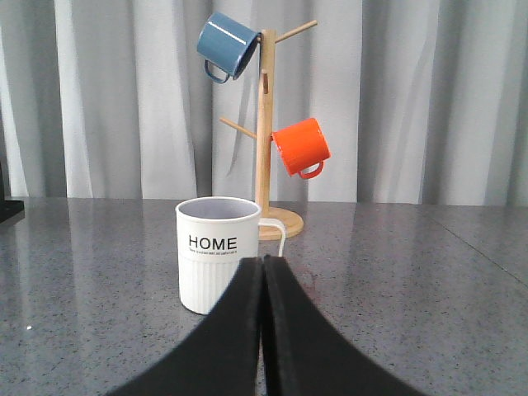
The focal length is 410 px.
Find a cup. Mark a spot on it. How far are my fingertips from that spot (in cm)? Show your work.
Where the fingertips would meet: pixel (271, 299), depth ≈ 11.7 cm
Cup: pixel (226, 43), depth ≈ 54.8 cm
Forward = object depth - fingertip depth = 54.8 - 11.7 = 43.1 cm
Right of the fingertips ≈ -5.0 cm
Down from the fingertips ≈ -22.7 cm
Distance = √(forward² + right² + down²) = √(43.1² + (-5.0)² + (-22.7)²) = 49.0 cm
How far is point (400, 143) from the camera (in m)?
0.756
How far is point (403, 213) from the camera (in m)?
0.728
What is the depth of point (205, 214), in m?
0.432
